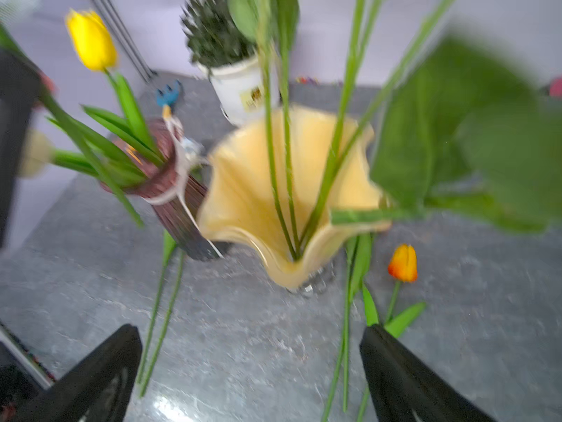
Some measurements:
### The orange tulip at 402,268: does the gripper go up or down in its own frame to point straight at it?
The gripper should go down.

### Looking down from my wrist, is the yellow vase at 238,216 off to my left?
yes

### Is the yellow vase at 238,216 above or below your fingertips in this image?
The yellow vase at 238,216 appears above the fingertips in the image.

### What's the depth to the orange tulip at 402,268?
It's 12 inches away.

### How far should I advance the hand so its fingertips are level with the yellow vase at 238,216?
Estimated 5 inches.

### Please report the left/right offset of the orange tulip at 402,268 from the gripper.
8 inches right or so.

